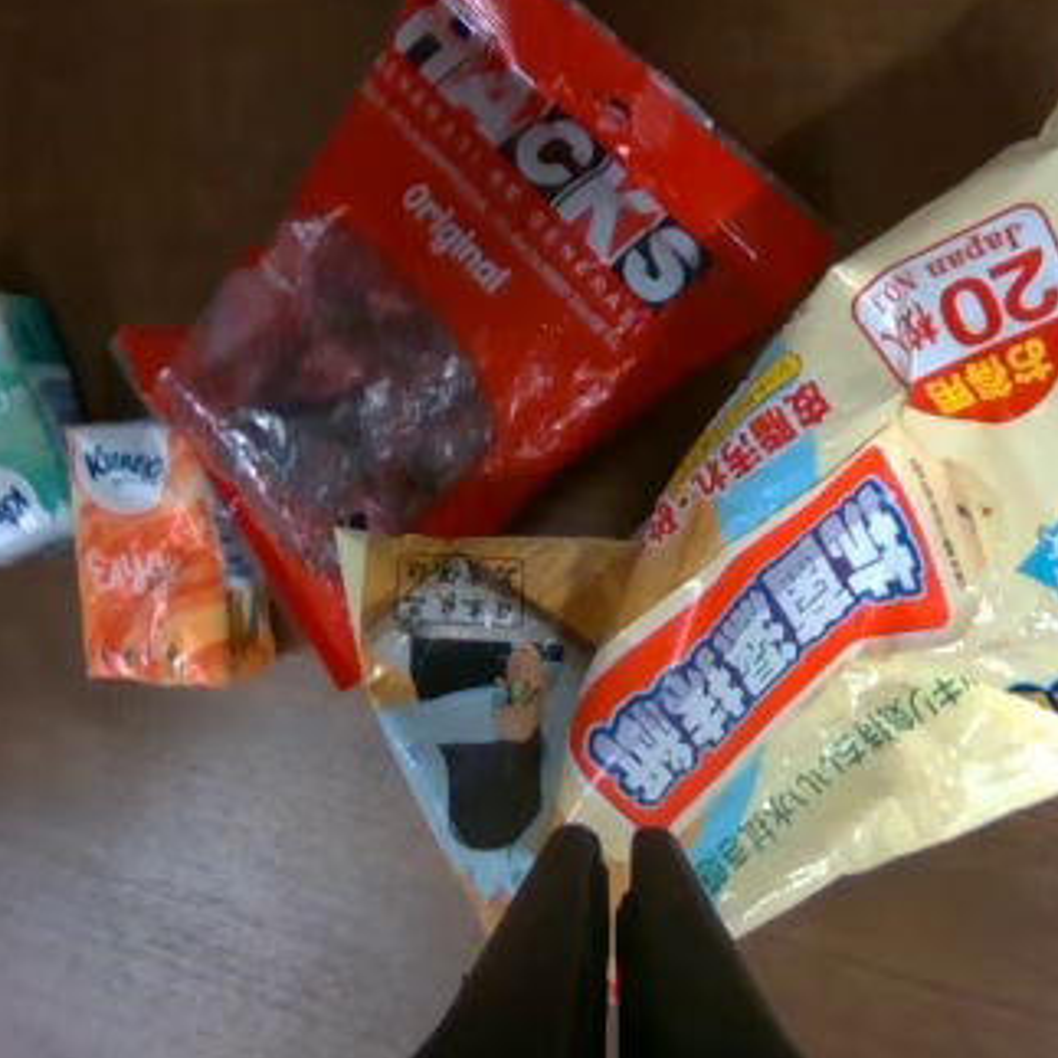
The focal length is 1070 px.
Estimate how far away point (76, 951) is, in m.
0.36
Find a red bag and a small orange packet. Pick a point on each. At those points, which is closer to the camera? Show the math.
Red bag: pixel (538, 244), depth ≈ 23.9 cm
Small orange packet: pixel (168, 578), depth ≈ 29.4 cm
Depths: 23.9 < 29.4
Closer: red bag
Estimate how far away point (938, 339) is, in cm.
18.7
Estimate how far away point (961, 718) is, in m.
0.20
